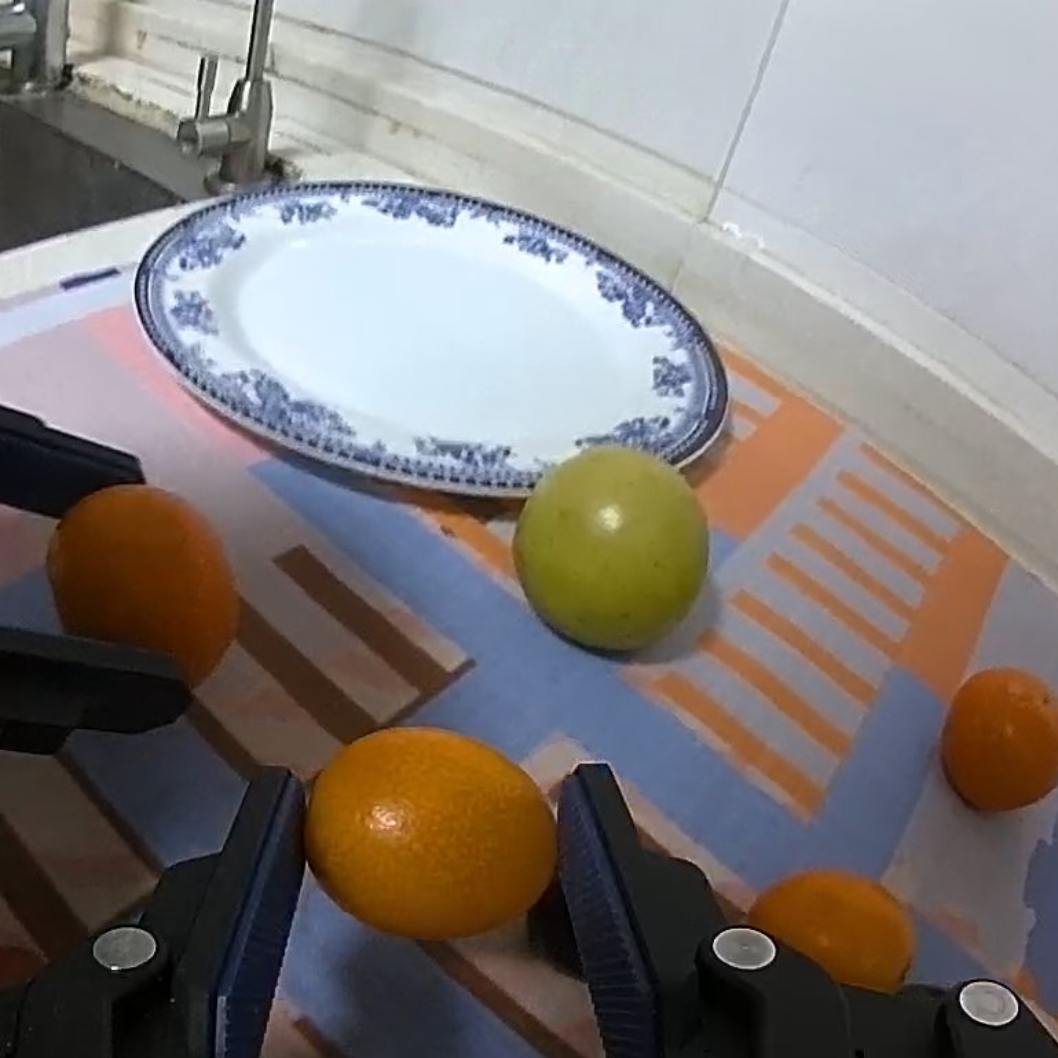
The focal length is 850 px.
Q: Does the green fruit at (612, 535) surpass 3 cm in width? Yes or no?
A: yes
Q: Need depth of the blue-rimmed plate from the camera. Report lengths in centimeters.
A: 30.0 cm
